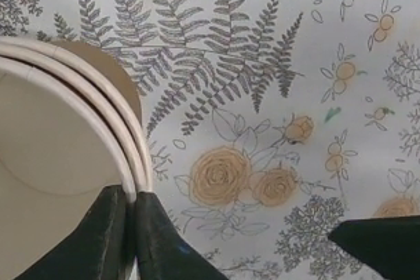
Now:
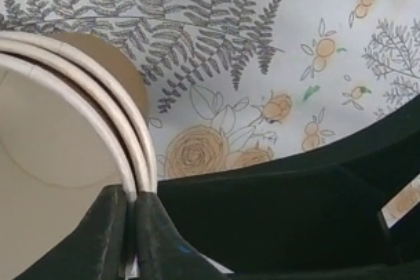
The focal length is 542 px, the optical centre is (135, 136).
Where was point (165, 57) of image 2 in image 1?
[188, 82]
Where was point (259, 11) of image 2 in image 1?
[277, 38]
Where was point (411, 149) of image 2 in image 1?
moved
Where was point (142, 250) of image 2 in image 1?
on the gripper
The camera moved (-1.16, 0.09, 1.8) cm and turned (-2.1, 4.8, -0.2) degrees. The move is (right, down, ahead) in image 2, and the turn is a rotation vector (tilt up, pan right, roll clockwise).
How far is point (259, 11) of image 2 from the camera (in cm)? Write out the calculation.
Same point in image 1: (277, 38)
Lens distortion: small
With the camera's turn undone = (277, 38) rotated by (2.1, -4.8, 0.2) degrees = (231, 20)
Parallax in x = 231 - 259 = -28 px
Pixels from centre = 231 - 135 = 96 px
Depth = (focal length * move right - pixels from centre * move ahead) / parallax = (542 * (-1.16) - 96 * 1.8) / (-28) = (-628.72 - 172.8) / (-28) = -801.52 / (-28) = 28.6 cm
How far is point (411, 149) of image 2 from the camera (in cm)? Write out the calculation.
Same point in image 1: it moved, so can't triangulate
Depth ≈ 18.2 cm
